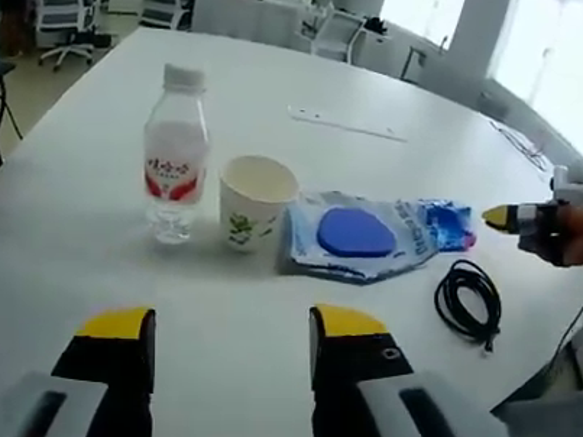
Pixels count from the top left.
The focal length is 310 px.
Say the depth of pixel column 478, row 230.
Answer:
19.4 in, roughly.
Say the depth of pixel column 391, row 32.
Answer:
130.0 in, roughly.
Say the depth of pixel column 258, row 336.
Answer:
9.9 in, roughly.
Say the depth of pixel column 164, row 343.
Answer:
8.5 in, roughly.
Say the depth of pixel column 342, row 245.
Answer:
13.7 in, roughly.
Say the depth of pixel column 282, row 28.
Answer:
42.5 in, roughly.
